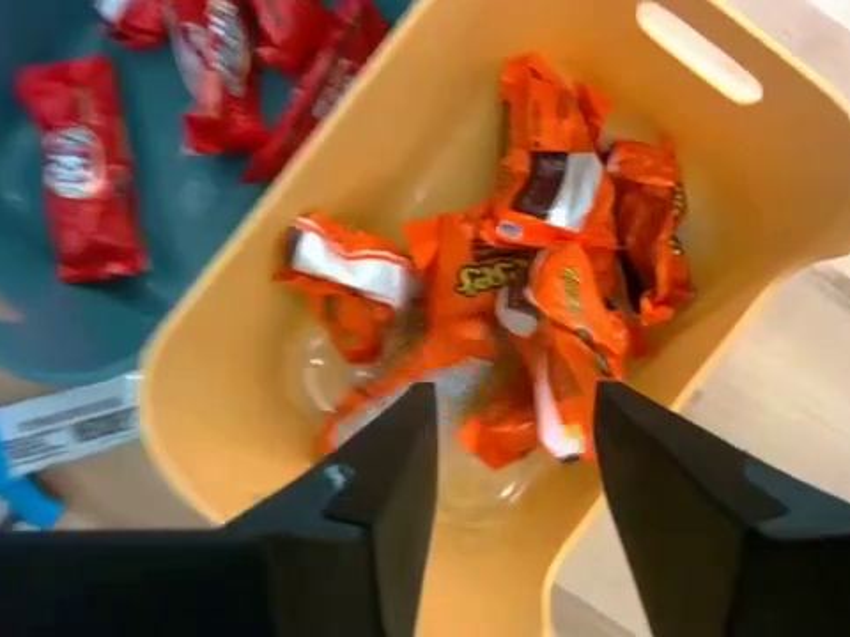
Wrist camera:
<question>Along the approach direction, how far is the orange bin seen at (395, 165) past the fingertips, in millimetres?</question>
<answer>roughly 120 mm</answer>
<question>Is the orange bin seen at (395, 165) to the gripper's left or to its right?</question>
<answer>left</answer>
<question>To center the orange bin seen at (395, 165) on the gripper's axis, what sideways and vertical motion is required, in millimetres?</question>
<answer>left by 40 mm, up by 34 mm</answer>
